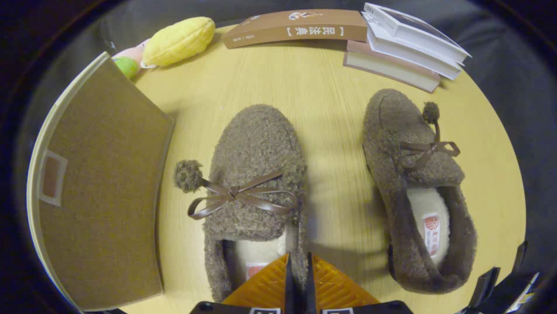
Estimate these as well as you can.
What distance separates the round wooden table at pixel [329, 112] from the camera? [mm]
Approx. 235 mm.
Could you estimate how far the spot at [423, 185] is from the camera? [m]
Approx. 0.111 m.
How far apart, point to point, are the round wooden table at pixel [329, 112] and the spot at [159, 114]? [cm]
Approx. 22.1 cm.
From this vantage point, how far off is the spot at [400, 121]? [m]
Approx. 0.143 m.
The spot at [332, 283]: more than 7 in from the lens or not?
No.
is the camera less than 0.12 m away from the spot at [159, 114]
No.
